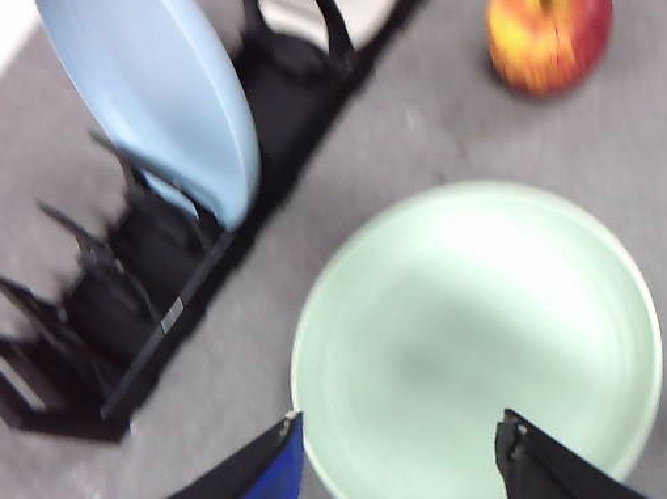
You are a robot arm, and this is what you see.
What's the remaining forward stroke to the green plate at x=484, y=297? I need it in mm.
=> 216 millimeters
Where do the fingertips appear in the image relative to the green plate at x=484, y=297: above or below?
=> below
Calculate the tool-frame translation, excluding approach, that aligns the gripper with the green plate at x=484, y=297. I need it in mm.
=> 49 millimeters right, 43 millimeters down
